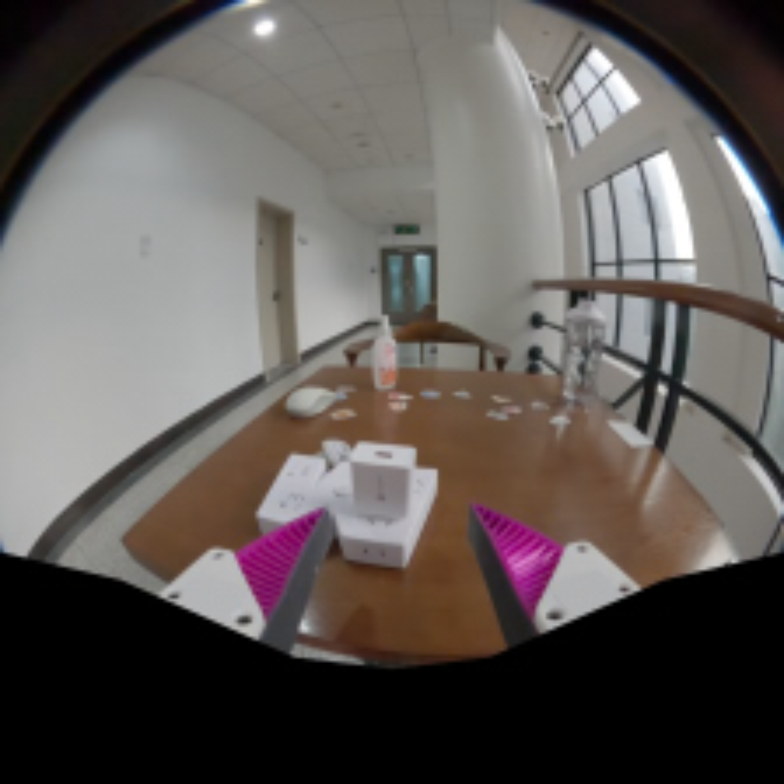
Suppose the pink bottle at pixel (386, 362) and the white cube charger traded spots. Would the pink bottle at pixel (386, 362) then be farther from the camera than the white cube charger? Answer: no
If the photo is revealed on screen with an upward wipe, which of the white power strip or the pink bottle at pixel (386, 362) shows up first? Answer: the white power strip
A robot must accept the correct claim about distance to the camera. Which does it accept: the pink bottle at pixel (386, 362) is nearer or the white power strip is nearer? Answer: the white power strip is nearer
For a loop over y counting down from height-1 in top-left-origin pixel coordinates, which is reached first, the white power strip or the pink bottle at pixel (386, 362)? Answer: the white power strip
